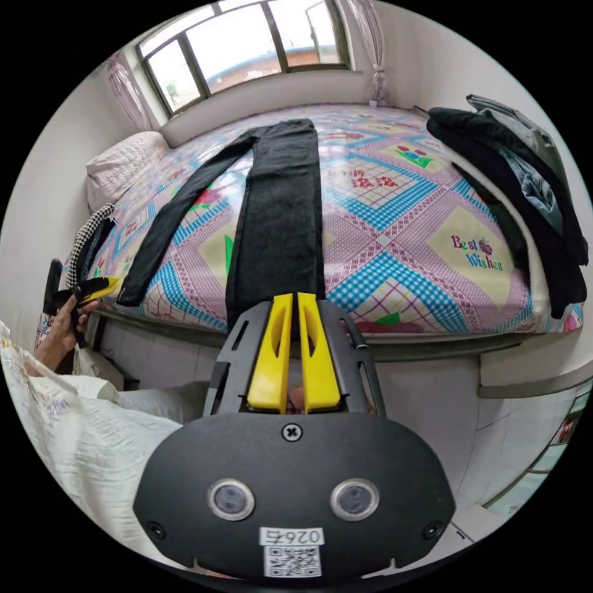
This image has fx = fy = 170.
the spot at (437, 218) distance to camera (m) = 0.22
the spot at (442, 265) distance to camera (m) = 0.20
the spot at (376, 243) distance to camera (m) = 0.23
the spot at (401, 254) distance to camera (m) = 0.22
